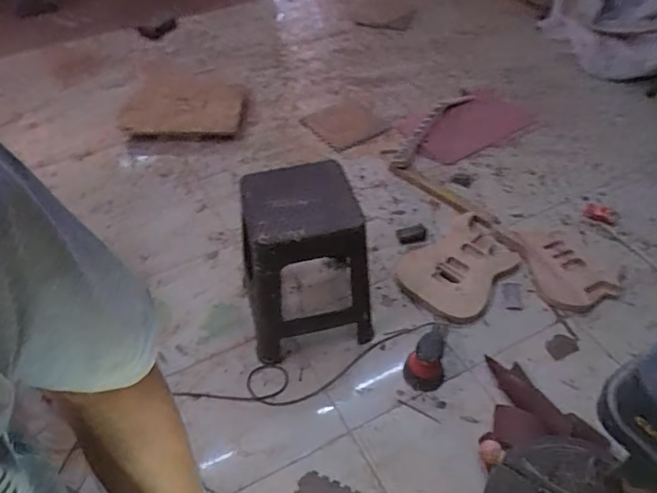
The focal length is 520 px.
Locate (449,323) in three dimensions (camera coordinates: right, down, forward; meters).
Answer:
(0.370, 0.238, 1.589)

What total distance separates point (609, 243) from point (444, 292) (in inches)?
24.74

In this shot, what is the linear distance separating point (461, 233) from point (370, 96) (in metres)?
0.91

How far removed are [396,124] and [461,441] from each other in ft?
4.43

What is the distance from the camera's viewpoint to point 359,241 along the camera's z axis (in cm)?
120.3

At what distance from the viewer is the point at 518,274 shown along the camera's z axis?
169.2 cm

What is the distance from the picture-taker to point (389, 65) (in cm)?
250.4

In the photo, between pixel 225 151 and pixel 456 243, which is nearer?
pixel 456 243

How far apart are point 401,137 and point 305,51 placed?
2.867ft

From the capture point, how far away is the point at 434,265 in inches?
67.53

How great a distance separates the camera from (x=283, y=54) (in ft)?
8.99

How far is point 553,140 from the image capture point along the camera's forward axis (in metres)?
2.18

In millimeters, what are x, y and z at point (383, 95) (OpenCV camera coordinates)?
(253, -693, 2420)

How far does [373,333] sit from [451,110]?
1.20 meters

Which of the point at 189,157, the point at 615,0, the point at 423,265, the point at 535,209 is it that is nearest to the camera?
the point at 423,265

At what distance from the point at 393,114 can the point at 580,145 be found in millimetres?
779

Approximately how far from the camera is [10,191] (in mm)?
216

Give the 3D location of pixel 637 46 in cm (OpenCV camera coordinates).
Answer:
(138.5, -89.3, 241.1)

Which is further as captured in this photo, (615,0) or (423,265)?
(615,0)

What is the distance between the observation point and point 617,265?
1.72 meters

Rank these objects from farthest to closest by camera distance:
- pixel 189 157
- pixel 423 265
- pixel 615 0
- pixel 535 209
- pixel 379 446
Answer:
pixel 615 0 → pixel 189 157 → pixel 535 209 → pixel 423 265 → pixel 379 446

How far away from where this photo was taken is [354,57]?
2.56m

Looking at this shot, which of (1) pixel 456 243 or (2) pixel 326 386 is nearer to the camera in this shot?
(2) pixel 326 386
